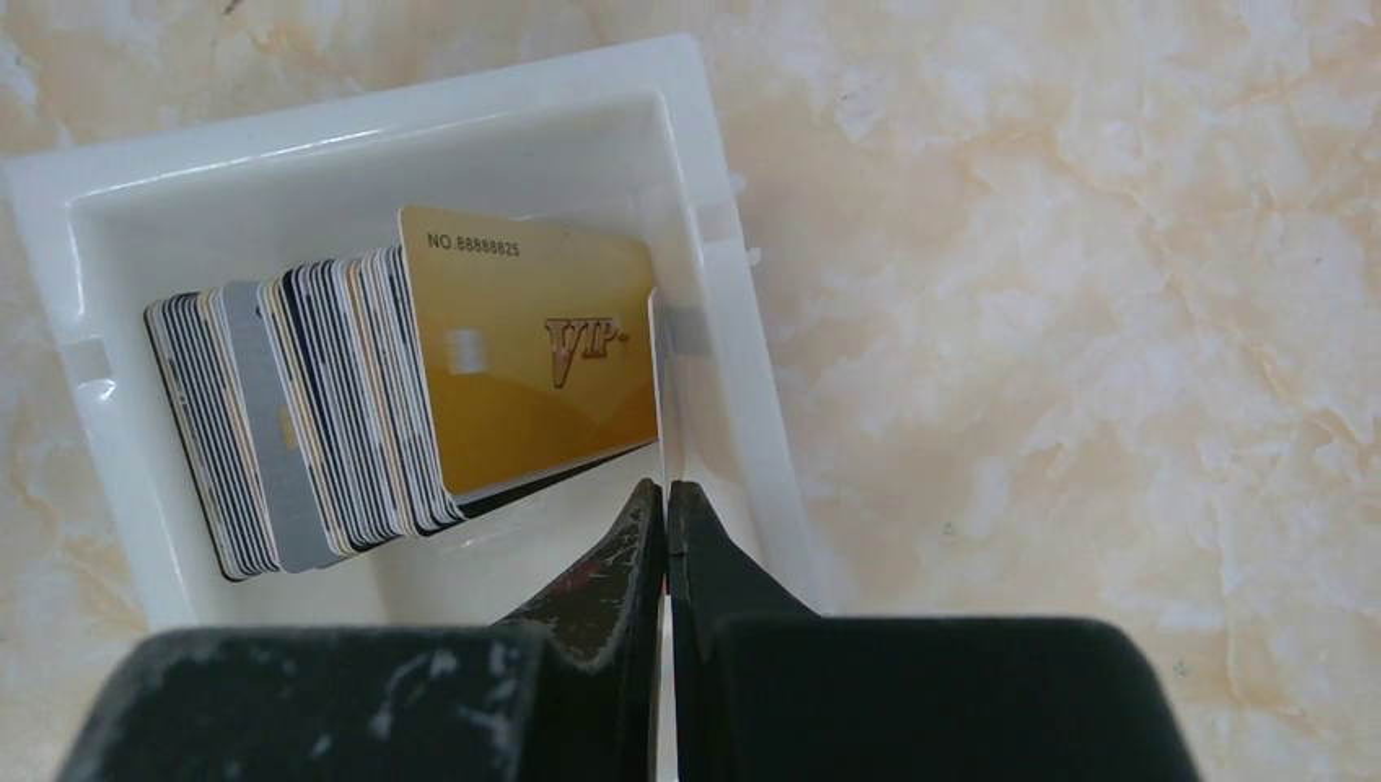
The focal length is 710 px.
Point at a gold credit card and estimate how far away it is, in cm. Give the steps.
Position in the image: (530, 289)
Opposite edges: (521, 222), (561, 470)
Size in pixels = √((561 - 521)² + (470 - 222)²) = 251 px
Physical size ≈ 5.5 cm
Depth = focal length · physical size / size in pixels = 710 · 5.5 / 251 = 15.6 cm
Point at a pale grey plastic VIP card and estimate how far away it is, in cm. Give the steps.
Position in the image: (290, 492)
Opposite edges: (227, 286), (313, 568)
Size in pixels = √((313 - 227)² + (568 - 286)²) = 295 px
Physical size ≈ 5.5 cm
Depth = focal length · physical size / size in pixels = 710 · 5.5 / 295 = 13.2 cm
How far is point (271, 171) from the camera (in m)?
0.121
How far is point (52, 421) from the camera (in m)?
0.189
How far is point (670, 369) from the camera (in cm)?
18.9
